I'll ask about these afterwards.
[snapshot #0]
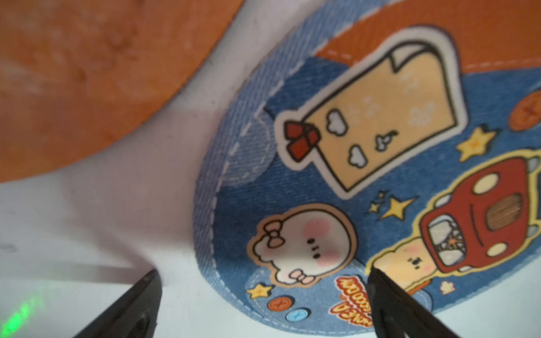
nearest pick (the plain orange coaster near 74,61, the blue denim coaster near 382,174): The plain orange coaster.
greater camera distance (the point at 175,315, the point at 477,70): The point at 175,315.
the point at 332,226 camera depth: 8.8 cm.
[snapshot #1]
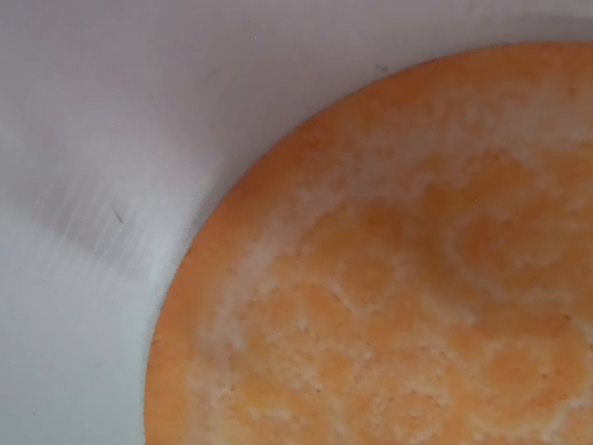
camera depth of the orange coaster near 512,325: 12.0 cm.
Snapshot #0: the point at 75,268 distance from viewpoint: 8.3 cm.
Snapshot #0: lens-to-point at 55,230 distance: 7.3 cm.
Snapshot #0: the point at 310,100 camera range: 6.1 cm.
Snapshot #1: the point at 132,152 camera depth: 12.1 cm.
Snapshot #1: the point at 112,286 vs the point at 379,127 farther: The point at 112,286.
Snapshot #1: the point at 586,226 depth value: 11.2 cm.
